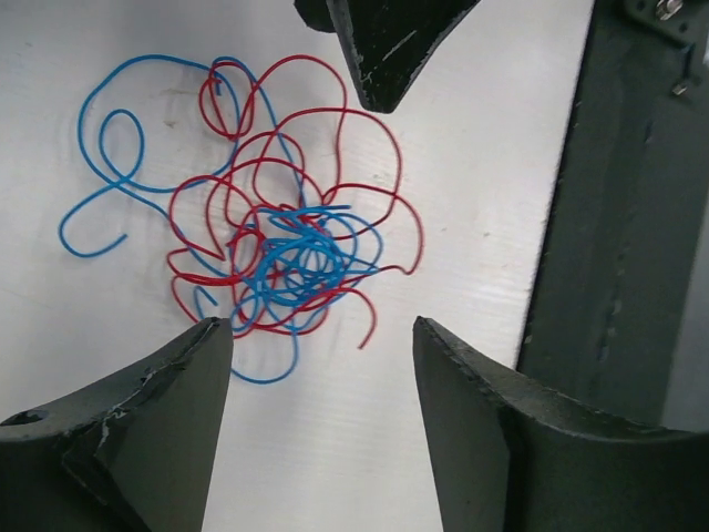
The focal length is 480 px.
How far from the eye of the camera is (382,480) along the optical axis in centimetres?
28.0

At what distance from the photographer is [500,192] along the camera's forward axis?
0.302m

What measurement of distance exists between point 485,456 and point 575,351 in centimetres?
27.5

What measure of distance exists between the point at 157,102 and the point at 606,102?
0.931ft

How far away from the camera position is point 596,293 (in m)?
0.331

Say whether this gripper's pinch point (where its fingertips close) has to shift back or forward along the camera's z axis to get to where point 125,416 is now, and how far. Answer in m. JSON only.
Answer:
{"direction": "back", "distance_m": 0.077}

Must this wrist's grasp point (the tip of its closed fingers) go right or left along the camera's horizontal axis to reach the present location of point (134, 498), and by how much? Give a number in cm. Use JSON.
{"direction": "left", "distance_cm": 2.4}

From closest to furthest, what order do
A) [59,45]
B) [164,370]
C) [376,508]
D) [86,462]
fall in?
[86,462] < [164,370] < [59,45] < [376,508]

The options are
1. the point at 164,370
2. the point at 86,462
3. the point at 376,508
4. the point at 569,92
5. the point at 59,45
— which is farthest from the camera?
the point at 569,92

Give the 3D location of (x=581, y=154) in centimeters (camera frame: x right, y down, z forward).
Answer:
(14.8, -7.3, 32.3)

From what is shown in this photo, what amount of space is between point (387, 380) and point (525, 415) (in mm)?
208

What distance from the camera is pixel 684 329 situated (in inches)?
14.19

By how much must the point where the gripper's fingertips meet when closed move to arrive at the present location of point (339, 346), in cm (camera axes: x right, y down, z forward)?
(0.1, 2.5, 12.0)

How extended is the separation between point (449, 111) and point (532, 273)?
0.114 meters

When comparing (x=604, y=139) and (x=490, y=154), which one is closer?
(x=490, y=154)

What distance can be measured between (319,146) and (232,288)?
9.0 centimetres

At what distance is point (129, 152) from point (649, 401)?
1.231 feet

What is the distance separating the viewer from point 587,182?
32.6 cm

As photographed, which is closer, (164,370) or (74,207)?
(164,370)

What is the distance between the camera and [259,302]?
25.1 cm

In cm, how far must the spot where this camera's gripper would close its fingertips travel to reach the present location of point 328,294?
11.6

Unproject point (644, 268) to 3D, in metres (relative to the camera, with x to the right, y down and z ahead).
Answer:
(0.201, 0.002, 0.345)

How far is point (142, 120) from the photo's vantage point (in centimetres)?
23.1

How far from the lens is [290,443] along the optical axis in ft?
0.854

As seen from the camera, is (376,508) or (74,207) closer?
(74,207)

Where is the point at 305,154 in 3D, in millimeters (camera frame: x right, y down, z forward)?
(-27, -60, 259)

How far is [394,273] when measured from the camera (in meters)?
0.279
